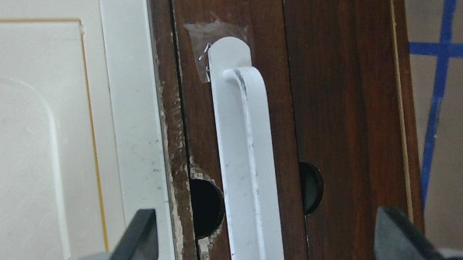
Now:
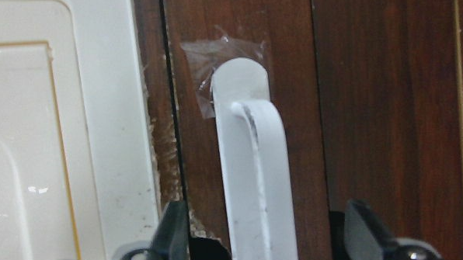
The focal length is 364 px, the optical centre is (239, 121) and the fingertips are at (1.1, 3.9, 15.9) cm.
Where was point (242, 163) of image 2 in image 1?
[232, 117]
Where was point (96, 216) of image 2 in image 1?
[115, 159]
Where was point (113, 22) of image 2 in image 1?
[132, 6]
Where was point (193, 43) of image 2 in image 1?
[194, 25]
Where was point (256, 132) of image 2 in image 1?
[245, 86]
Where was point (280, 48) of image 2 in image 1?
[260, 31]
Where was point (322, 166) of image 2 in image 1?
[293, 125]
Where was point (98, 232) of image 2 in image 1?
[116, 172]
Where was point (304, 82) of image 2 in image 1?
[277, 58]
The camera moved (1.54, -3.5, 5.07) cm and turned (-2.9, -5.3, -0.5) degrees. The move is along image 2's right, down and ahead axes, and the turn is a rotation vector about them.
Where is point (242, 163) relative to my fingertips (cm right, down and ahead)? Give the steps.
Same point in image 1: (232, 117)
Lens distortion: small
Corrected for the turn = (232, 117) rotated by (2.9, 5.3, 0.5) degrees = (266, 99)
Shift in y = 99 - 163 = -64 px
Pixels from centre = 99 - 121 = -22 px
Depth = (focal length * move down - pixels from centre * move ahead) / shift = (364 * (-3.5) - (-22) * 5.07) / (-64) = (-1274 - (-111.54)) / (-64) = -1162.46 / (-64) = 18.2 cm
Right of the camera = (x - centre x) * depth / focal length = (242 - 239) * 18.2 / 364 = 0.1 cm
Down from the camera = (y - centre y) * depth / focal length = (163 - 121) * 18.2 / 364 = 2.1 cm
Offset = (right, down, depth) - fingertips = (0.1, 2.1, 18.2) - (1.1, 3.9, 15.9) = (-1.0, -1.8, 2.3) cm
Would the fingertips close on that exact spot? no
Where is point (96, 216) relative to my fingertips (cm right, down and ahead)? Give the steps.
Same point in image 1: (115, 159)
Lens distortion: small
Corrected for the turn = (115, 159) rotated by (2.9, 5.3, 0.5) degrees = (152, 139)
Shift in y = 139 - 216 = -77 px
Pixels from centre = 139 - 121 = 18 px
Depth = (focal length * move down - pixels from centre * move ahead) / shift = (364 * (-3.5) - 18 * 5.07) / (-77) = (-1274 - 91.26) / (-77) = -1365.26 / (-77) = 17.7 cm
Right of the camera = (x - centre x) * depth / focal length = (96 - 239) * 17.7 / 364 = -7.0 cm
Down from the camera = (y - centre y) * depth / focal length = (216 - 121) * 17.7 / 364 = 4.6 cm
Offset = (right, down, depth) - fingertips = (-7.0, 4.6, 17.7) - (1.1, 3.9, 15.9) = (-8.1, 0.7, 1.8) cm
Would the fingertips close on that exact spot? no
